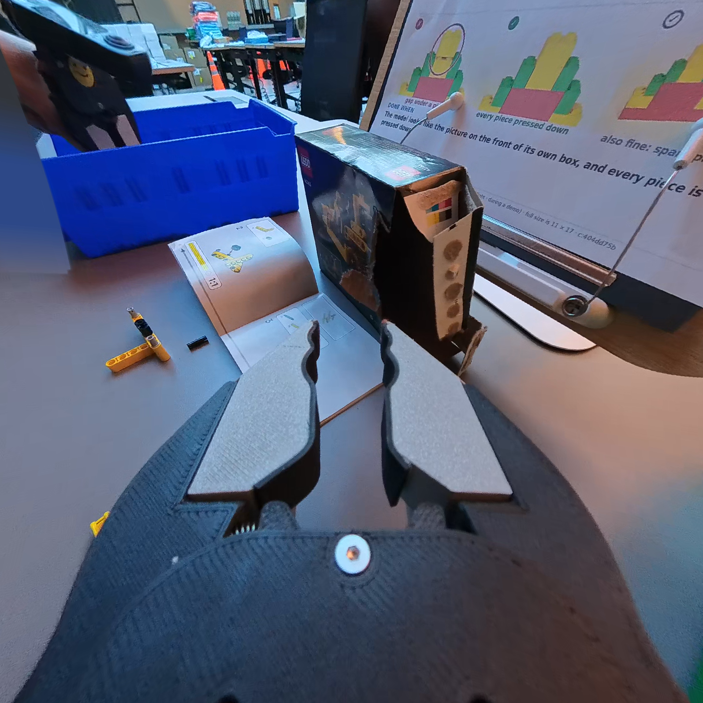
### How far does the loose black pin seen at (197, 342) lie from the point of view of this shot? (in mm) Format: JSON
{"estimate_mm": 247}

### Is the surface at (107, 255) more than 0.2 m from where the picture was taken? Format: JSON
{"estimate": true}

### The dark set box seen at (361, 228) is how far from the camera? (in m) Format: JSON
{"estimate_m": 0.199}

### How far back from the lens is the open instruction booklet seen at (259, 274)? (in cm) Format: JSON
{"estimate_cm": 26.0}

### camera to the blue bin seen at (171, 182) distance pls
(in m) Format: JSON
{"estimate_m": 0.327}

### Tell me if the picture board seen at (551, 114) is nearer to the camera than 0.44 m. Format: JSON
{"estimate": true}

